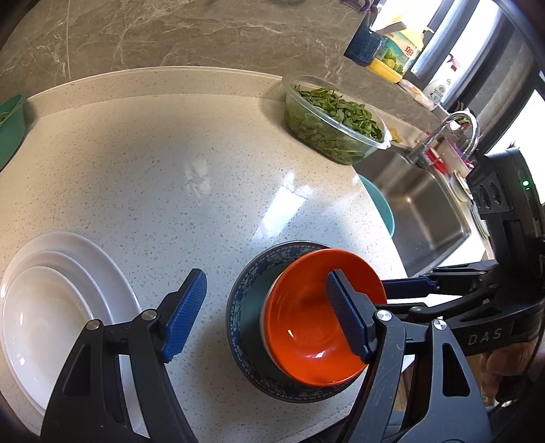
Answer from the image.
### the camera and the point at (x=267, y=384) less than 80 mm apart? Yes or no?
no

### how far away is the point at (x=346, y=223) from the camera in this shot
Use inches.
11.0 in

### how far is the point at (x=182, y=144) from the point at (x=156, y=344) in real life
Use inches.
9.9 in

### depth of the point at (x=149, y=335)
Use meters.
0.061 m

